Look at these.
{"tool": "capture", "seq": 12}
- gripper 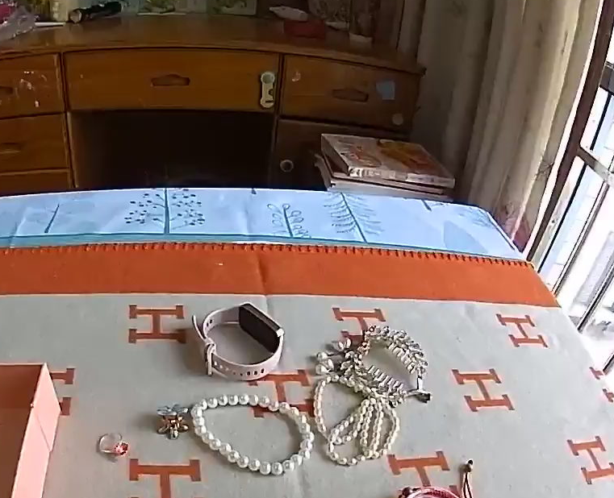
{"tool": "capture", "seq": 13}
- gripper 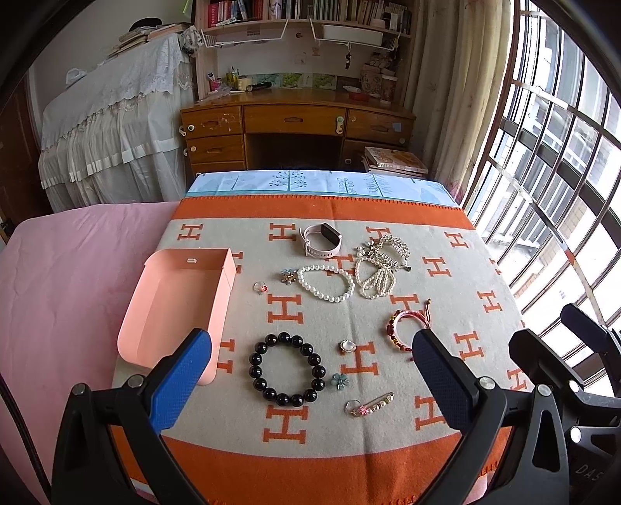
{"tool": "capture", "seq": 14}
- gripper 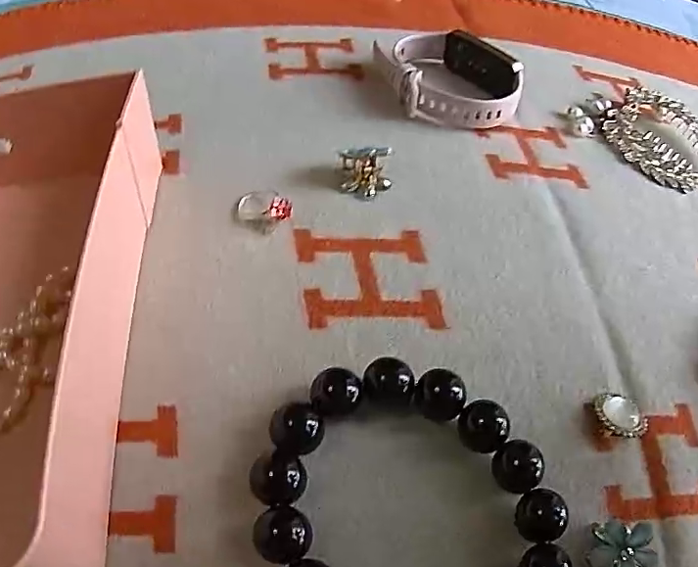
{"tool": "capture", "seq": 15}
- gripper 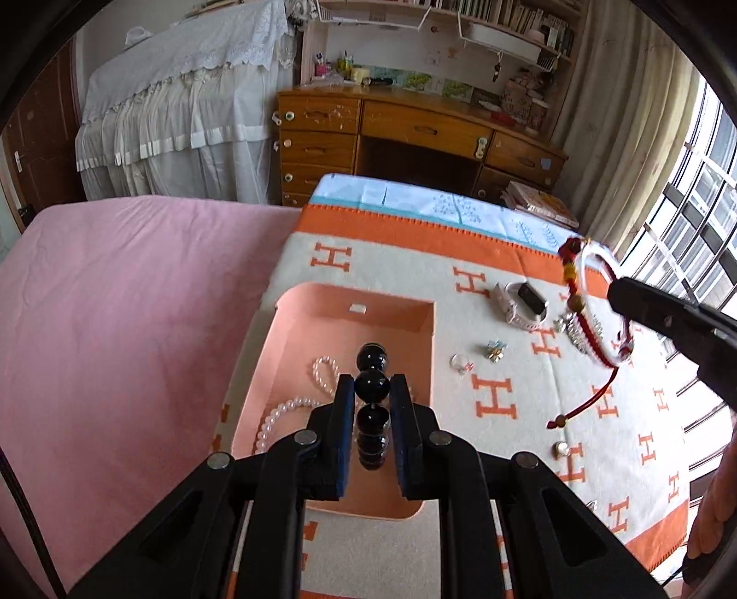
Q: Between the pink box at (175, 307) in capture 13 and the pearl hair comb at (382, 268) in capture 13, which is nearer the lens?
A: Closer: the pink box
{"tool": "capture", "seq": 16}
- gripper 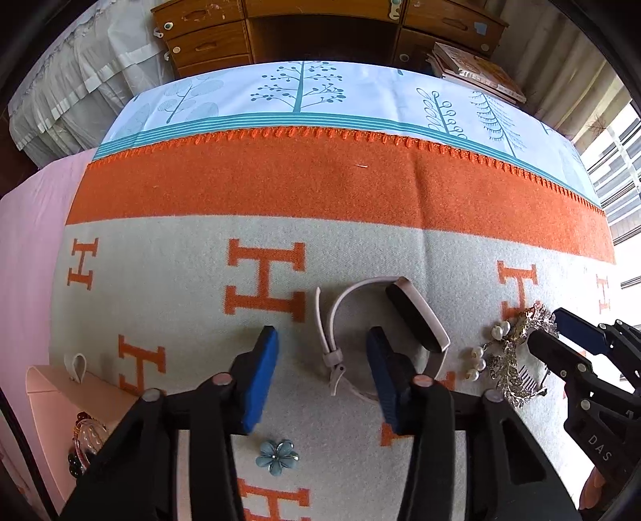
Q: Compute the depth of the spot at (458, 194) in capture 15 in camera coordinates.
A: I'd say 126.9 cm.
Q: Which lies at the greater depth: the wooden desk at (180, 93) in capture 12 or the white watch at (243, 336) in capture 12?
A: The wooden desk is further away.
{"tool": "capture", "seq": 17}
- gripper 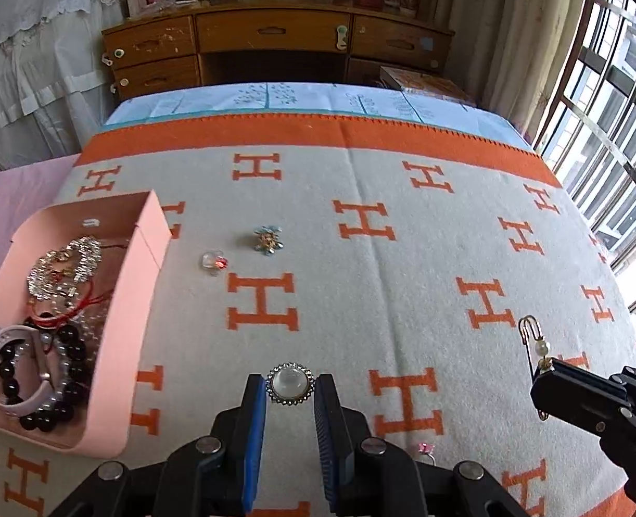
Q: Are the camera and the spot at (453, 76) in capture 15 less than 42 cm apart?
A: no
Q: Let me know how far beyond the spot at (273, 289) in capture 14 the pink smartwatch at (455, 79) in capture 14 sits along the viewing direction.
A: 9.5 cm farther.
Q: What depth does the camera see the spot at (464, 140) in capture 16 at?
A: Maybe 16.3 cm.
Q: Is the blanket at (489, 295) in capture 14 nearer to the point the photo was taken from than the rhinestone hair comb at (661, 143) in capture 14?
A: yes
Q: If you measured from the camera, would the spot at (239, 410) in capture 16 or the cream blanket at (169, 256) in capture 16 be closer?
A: The spot at (239, 410) in capture 16, it seems.
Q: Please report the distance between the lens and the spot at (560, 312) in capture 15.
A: I'd estimate 32.2 cm.
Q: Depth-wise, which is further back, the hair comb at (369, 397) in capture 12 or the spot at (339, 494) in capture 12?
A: Farther: the hair comb at (369, 397) in capture 12
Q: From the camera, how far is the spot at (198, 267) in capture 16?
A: It's about 13.5 cm away.
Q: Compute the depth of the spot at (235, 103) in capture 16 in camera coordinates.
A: Depth: 17.1 cm.
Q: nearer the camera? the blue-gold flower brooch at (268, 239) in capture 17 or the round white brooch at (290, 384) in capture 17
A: The closer one is the round white brooch.
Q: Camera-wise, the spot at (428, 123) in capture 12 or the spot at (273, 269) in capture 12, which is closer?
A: Should be the spot at (273, 269) in capture 12.
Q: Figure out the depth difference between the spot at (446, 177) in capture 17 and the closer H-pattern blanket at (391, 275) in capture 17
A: The spot at (446, 177) in capture 17 is farther by 8.8 cm.
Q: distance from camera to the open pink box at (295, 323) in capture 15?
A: The open pink box at (295, 323) in capture 15 sits about 25.8 cm away.
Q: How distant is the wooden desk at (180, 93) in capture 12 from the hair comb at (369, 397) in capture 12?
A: Best guess: 94.1 cm.
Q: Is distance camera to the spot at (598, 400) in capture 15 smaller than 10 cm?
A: no
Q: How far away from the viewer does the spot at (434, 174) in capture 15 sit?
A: 125.2 cm, roughly.
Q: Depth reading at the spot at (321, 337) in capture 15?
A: The spot at (321, 337) in capture 15 sits about 26.1 cm away.
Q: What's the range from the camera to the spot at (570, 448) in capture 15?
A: 20.9 cm, roughly.
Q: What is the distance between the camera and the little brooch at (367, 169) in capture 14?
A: 22.9 cm or so.
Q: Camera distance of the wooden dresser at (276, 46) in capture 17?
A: The depth is 88.1 cm.
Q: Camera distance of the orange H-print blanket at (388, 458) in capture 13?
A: About 18.5 cm.
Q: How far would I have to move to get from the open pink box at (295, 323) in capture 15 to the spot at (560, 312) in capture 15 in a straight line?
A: ~33.8 cm
